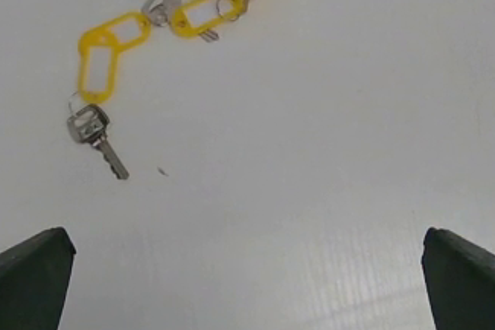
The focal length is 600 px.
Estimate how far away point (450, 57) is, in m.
0.387
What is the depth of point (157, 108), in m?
0.376
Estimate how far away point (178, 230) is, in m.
0.361
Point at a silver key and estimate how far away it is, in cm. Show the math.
Location: (87, 123)
Endpoints: (81, 108), (115, 177)
Apparent span = √((115 − 81)² + (177 − 108)²) = 77 px
True span ≈ 4.9 cm
Depth = focal length × true span ÷ apparent span = 600 × 4.9 ÷ 77 = 38.2 cm
